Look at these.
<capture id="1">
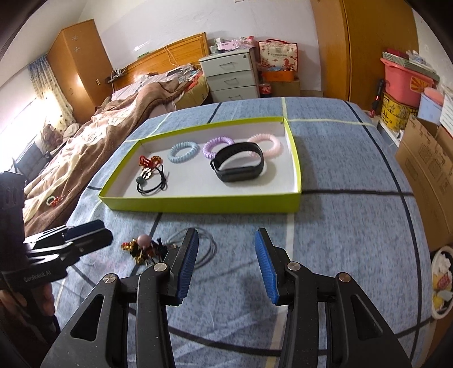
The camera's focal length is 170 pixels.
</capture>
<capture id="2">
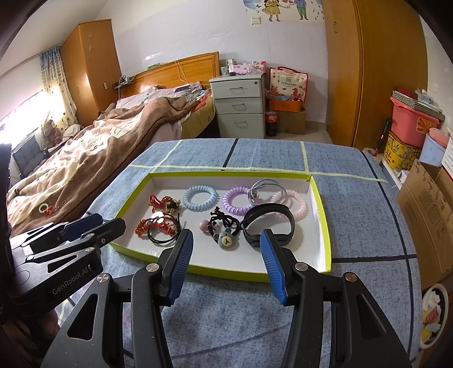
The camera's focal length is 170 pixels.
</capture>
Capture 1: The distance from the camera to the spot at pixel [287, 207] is 16.1 centimeters.
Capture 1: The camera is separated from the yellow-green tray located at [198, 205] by 17.9 centimeters.
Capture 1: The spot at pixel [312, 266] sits 12.8 centimeters from the camera.
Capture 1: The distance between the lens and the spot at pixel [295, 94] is 131.9 centimeters.
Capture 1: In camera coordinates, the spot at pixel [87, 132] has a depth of 103.9 centimeters.
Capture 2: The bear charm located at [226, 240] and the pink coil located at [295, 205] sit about 11.1 centimeters from each other.
